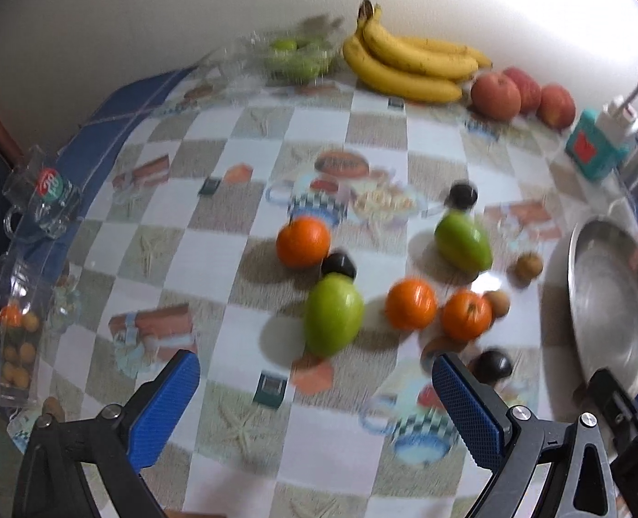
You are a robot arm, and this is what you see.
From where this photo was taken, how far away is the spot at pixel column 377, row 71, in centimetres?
roughly 30.0 cm

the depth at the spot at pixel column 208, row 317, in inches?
roughly 8.1 in

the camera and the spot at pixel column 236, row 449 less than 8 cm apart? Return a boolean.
false

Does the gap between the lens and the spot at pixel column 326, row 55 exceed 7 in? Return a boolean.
true

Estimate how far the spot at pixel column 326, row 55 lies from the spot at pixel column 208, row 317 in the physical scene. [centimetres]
roughly 34.5 cm

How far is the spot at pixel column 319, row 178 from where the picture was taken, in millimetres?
roughly 261 mm

